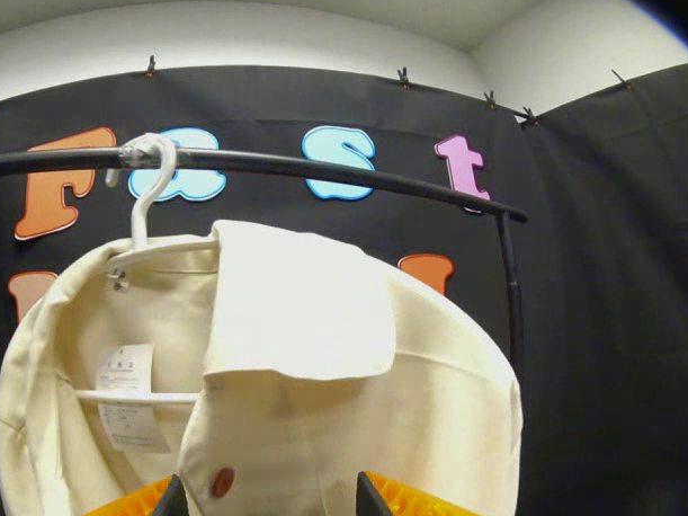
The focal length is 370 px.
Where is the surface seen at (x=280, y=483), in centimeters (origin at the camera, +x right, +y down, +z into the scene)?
(-2.4, 11.4, 13.0)

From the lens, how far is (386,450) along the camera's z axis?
0.144 meters

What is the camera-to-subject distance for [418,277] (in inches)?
35.07

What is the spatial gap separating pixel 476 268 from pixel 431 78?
34.02 inches

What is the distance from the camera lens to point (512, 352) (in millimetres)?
409

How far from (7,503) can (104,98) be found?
113.6cm

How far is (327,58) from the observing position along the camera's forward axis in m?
1.121

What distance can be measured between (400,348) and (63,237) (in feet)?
2.869

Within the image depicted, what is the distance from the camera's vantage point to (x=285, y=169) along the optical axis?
27.9 cm

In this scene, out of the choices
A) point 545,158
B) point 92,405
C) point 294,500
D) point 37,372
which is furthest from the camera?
point 545,158

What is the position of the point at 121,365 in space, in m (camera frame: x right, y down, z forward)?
(-0.150, 0.080, 0.199)

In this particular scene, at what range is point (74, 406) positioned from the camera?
18.4cm

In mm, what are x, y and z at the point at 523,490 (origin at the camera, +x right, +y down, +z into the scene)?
(676, 817, 867)

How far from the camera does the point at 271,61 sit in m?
1.040

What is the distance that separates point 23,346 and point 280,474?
242 millimetres

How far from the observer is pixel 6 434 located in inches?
6.04

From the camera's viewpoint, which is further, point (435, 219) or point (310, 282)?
point (435, 219)

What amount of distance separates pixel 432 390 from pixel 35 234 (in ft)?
3.099

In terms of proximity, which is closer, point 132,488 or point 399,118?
point 132,488

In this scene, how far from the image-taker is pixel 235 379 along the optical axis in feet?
0.370

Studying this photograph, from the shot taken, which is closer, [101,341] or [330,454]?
[330,454]

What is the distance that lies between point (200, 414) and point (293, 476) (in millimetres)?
61

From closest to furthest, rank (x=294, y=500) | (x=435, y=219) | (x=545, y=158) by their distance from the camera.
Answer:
(x=294, y=500)
(x=435, y=219)
(x=545, y=158)
